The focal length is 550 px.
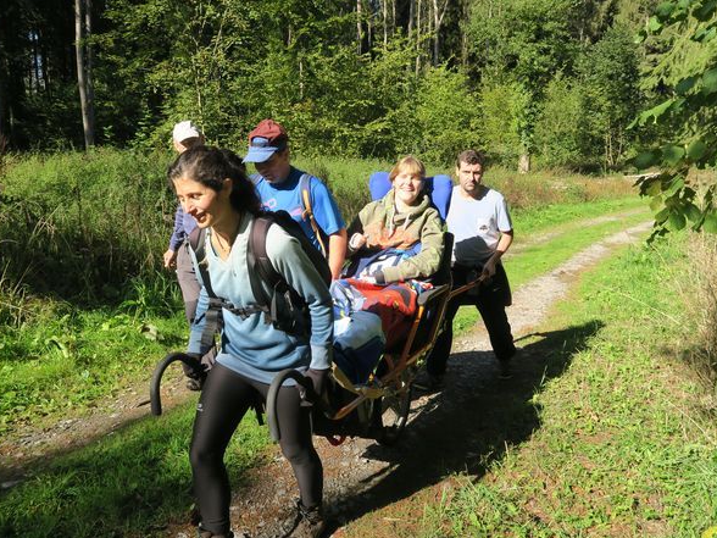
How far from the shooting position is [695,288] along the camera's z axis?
5068mm

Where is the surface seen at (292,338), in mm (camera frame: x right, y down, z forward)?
(-322, 337, 2648)

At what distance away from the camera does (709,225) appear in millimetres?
2152

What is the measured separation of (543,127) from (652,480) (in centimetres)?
3156

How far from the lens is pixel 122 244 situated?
7.43 m

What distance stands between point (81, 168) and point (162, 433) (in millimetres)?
7867

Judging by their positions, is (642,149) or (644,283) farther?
(644,283)

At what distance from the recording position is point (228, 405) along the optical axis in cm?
271

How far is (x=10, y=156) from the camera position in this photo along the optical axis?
438 inches

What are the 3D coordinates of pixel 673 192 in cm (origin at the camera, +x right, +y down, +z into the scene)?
(131, -32, 228)

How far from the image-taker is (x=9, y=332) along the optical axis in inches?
229

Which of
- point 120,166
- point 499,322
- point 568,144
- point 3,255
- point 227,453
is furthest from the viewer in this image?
point 568,144

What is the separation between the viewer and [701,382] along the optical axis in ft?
14.8

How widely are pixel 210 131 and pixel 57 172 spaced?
6967 mm

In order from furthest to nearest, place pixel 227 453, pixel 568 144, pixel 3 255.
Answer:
pixel 568 144, pixel 3 255, pixel 227 453

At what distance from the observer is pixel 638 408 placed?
4.48m

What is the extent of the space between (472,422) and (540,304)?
12.6 ft

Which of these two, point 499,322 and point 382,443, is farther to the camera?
point 499,322

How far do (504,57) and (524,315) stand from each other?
99.2 ft

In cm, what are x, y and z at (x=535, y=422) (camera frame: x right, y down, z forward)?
(142, 123, 436)

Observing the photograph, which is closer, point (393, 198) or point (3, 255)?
point (393, 198)

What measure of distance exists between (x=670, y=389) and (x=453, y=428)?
1974 mm

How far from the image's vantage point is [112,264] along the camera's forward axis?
7.27 meters
